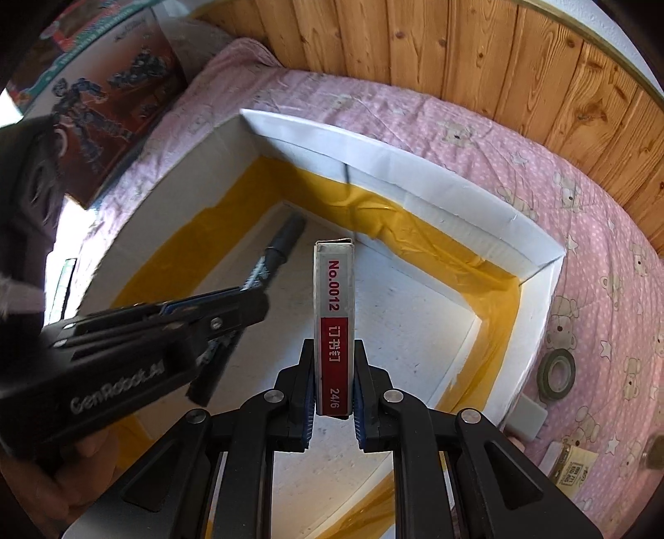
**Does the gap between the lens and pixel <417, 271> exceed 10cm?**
Yes

